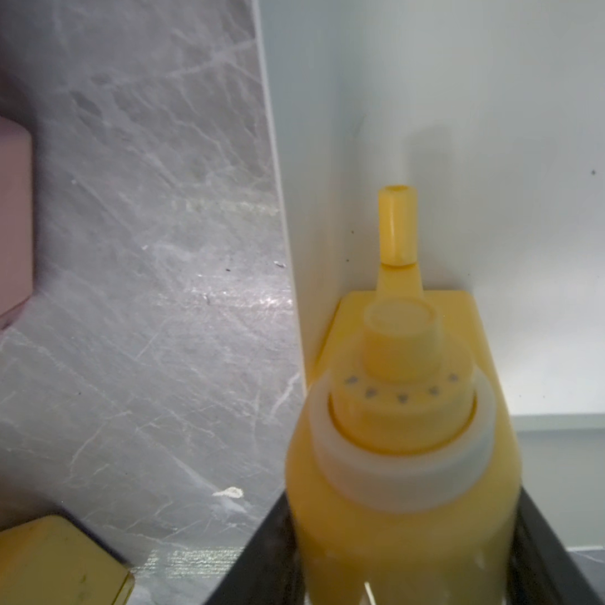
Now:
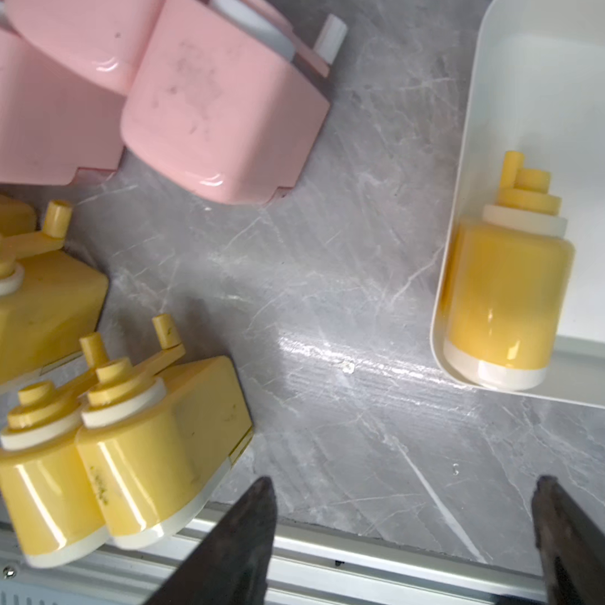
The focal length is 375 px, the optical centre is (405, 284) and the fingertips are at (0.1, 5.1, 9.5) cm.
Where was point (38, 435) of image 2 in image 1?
out of view
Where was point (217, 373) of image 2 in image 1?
[44, 544]
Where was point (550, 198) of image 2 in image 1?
[444, 412]
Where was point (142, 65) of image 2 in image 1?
out of view
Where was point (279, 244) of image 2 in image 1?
[61, 370]
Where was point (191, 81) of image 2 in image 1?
out of view
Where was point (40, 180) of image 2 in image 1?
out of view
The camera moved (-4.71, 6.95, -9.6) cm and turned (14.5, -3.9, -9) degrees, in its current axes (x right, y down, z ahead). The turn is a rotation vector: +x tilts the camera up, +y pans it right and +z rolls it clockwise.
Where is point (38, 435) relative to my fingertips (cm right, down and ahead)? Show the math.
Match in image 1: out of view, so can't triangulate
Depth ~ 18.6 cm
Right of the camera ~ -18.2 cm
Down from the camera ~ 7.0 cm
From the fingertips = (right, down, depth) - fingertips = (-18.2, 7.0, 18.6) - (0.1, 5.1, 9.5) = (-18.3, 1.9, 9.1) cm
Between the fingers? no
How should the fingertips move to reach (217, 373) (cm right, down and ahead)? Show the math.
Match in image 1: (44, 544)
Lens distortion: small
Without the rotation = (44, 544) rotated by (-14.5, 3.9, 9) degrees = (-27, 615)
Shift in x = -27 - 217 = -244 px
Pixels from centre = -27 - 405 = -432 px
Depth = (focal length * move right - pixels from centre * move ahead) / shift = (375 * (-4.71) - (-432) * (-9.6)) / (-244) = (-1766.25 - 4147.2) / (-244) = -5913.45 / (-244) = 24.2 cm
Right of the camera ~ -12.1 cm
Down from the camera ~ 5.4 cm
From the fingertips = (right, down, depth) - fingertips = (-12.1, 5.4, 24.2) - (0.1, 5.1, 9.5) = (-12.2, 0.3, 14.7) cm
Between the fingers? no
